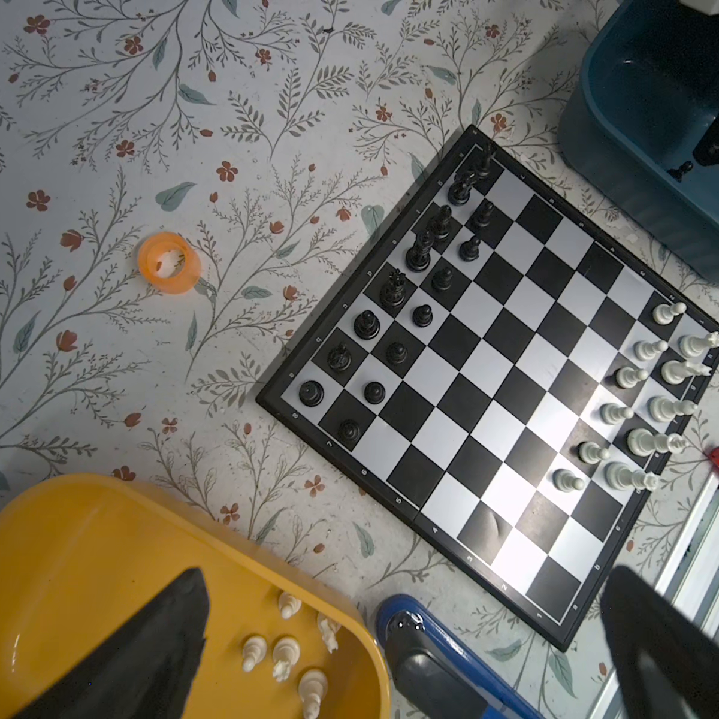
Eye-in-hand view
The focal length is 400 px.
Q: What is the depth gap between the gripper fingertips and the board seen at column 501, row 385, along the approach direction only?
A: 0.211 meters
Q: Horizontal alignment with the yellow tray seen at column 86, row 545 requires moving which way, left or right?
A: left
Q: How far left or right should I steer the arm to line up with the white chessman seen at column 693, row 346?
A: right 0.241 meters
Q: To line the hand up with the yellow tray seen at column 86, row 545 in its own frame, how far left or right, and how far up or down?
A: left 0.217 meters, down 0.144 meters
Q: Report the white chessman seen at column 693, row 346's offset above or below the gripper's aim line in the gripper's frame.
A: down 0.051 meters
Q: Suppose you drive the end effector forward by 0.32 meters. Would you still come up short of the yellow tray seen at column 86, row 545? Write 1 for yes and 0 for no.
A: 0
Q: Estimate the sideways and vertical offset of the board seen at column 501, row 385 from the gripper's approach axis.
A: right 0.079 meters, down 0.071 meters
